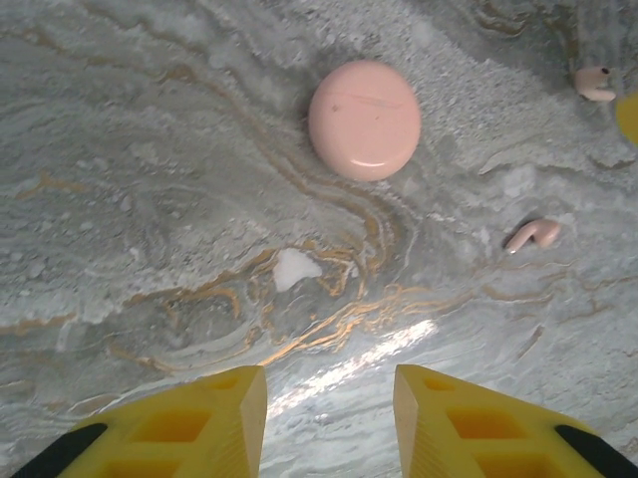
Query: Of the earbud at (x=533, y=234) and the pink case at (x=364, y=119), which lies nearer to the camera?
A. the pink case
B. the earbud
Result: A
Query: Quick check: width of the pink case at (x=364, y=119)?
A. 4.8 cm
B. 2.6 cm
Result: A
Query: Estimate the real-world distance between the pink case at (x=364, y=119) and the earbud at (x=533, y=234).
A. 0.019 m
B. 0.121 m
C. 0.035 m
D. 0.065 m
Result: B
